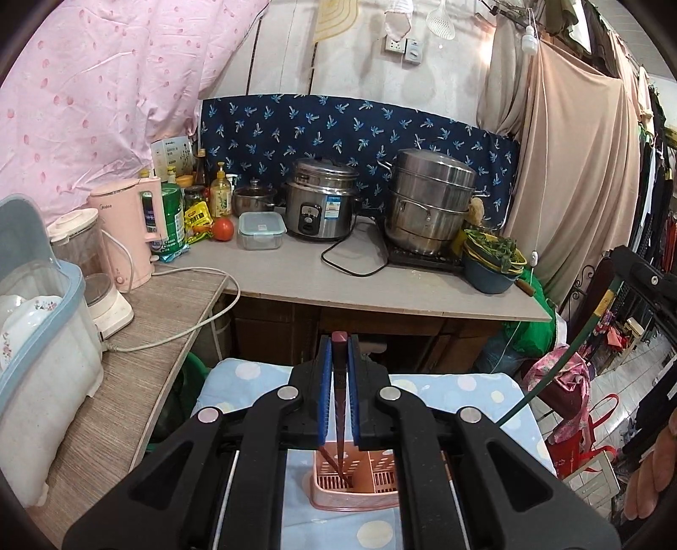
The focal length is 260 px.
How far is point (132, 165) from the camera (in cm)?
56.5
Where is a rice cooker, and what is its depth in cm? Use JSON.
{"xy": [322, 203], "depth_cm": 80.0}
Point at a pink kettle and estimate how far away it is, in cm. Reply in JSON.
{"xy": [127, 229], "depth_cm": 42.1}
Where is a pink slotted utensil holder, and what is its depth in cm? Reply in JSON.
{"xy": [360, 482], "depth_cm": 25.2}
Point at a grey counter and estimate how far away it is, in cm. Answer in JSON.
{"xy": [296, 275], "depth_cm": 69.1}
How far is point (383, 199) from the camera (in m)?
1.115
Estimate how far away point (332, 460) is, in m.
0.240
